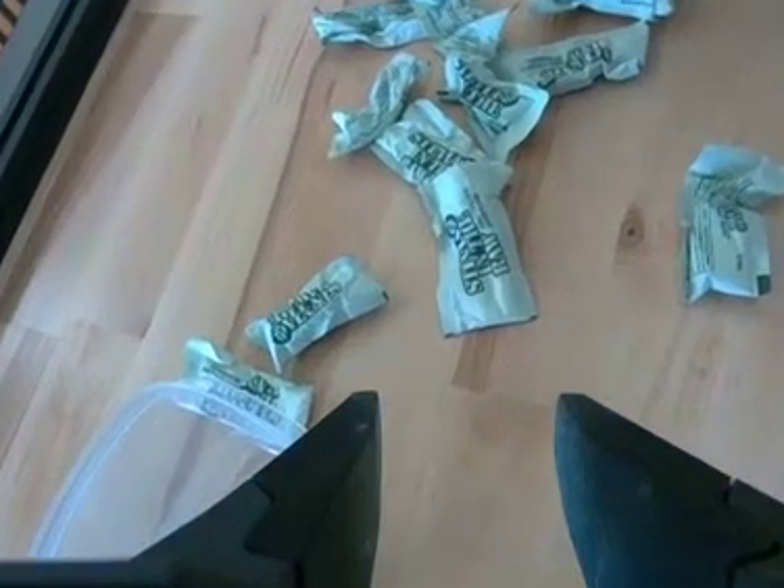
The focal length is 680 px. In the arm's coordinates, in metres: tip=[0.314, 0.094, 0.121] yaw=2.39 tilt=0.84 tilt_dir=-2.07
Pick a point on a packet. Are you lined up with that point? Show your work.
Packet: at (340, 297)
Where the gripper would land if lowered vertically: (543, 522)
Error right in the image ~ -0.064 m
Error up in the image ~ 0.079 m
Image right, in the arm's axes = (cos(yaw), sin(yaw)) = (cos(2.39), sin(2.39)) = (-0.731, 0.683)
Image up, in the arm's axes = (-sin(yaw), cos(yaw)) = (-0.683, -0.731)
Move = error right * image right + error up * image up = -0.064 * (-0.731, 0.683) + 0.079 * (-0.683, -0.731) = (-0.007, -0.101) m
Target = tip + move = (0.314, 0.094) + (-0.007, -0.101) = (0.307, -0.007) m
Length of the move = sqrt((-0.007)**2 + (-0.101)**2) = 0.101 m
Lined up (within 0.02 m)? 0.101 >= 0.02, so no
